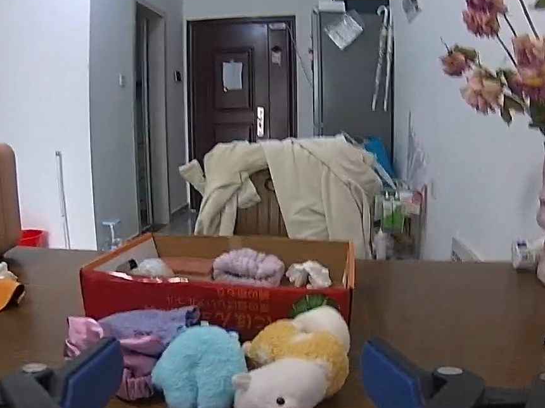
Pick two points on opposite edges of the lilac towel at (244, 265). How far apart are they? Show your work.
Actual span ≈ 10.4 cm
Opposite edges: (214, 263), (285, 270)
Apparent span = √((285 - 214)² + (270 - 263)²) = 71 px
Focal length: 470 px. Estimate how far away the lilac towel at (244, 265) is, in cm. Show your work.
Distance from the camera = focal length × actual span / apparent span = 470 × 10.4 / 71 = 68.8 cm
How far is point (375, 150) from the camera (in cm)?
288.3
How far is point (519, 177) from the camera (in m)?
1.03
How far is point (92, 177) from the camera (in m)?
3.01
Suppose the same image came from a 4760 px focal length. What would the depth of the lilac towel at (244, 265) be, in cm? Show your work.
Distance from the camera = focal length × actual span / apparent span = 4760 × 10.4 / 71 = 697.2 cm
